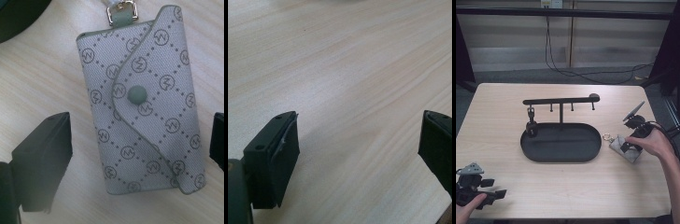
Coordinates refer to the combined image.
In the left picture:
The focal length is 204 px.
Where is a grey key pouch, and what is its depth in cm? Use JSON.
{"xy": [142, 93], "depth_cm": 11.0}
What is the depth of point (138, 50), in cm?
10.8
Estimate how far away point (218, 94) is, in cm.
13.4
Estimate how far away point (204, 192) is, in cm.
14.5
